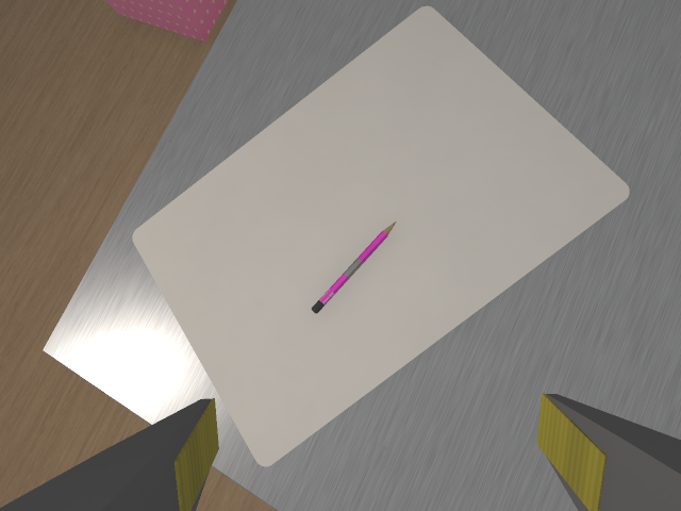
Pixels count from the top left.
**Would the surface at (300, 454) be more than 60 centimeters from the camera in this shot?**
No.

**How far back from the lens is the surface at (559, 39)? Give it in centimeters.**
About 35.5 centimeters.

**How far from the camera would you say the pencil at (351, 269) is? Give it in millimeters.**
About 339 millimeters.

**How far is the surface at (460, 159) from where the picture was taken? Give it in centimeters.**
About 34.8 centimeters.

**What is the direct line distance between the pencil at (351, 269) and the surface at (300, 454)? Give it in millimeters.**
About 175 millimeters.

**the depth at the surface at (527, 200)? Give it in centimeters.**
About 32.9 centimeters.

